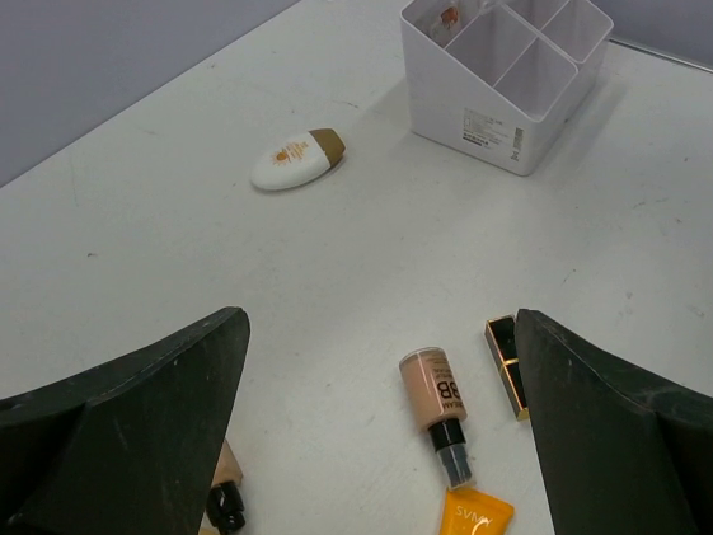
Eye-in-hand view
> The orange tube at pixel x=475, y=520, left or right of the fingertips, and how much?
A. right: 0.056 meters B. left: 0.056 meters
A. right: 0.056 meters
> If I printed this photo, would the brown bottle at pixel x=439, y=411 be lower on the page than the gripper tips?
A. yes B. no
A. yes
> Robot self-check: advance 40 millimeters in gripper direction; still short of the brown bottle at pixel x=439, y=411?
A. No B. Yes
B. Yes
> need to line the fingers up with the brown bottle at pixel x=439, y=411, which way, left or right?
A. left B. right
B. right
